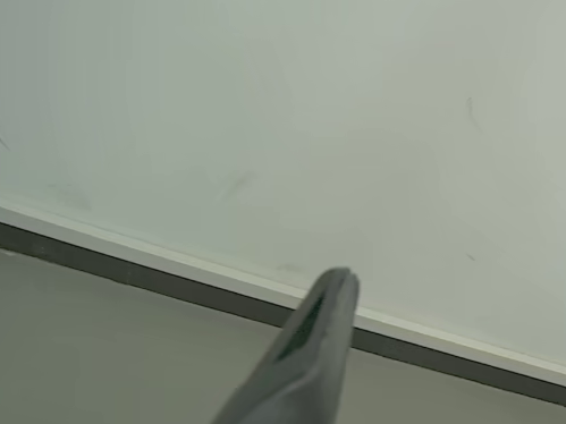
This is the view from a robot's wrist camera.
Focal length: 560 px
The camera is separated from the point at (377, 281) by 70.1 centimetres.
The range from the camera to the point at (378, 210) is 64.4 centimetres.
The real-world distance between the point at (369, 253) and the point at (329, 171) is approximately 11.8 centimetres.
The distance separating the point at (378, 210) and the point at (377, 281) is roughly 10.7 centimetres.
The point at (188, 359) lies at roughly 71.1 centimetres from the camera.
